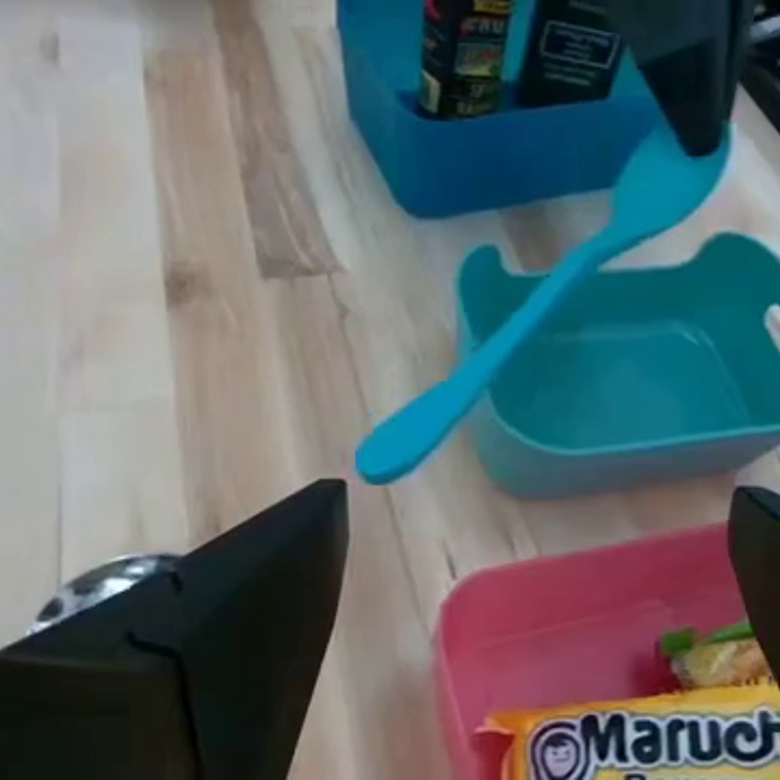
[INFO] lateral correction for the light-blue plastic utensil @ (x=666, y=183): Right.
[INFO] fingertip-to-blue bin @ (x=661, y=382) lateral offset: Right 0.08 metres.
[INFO] Image vertical correction to aim the gripper at the light-blue plastic utensil @ (x=666, y=183): Up.
[INFO] the blue bin @ (x=661, y=382) depth from viewpoint: 0.34 metres.
[INFO] the light-blue plastic utensil @ (x=666, y=183) forward offset from the gripper tips along the approach axis: 0.16 metres.
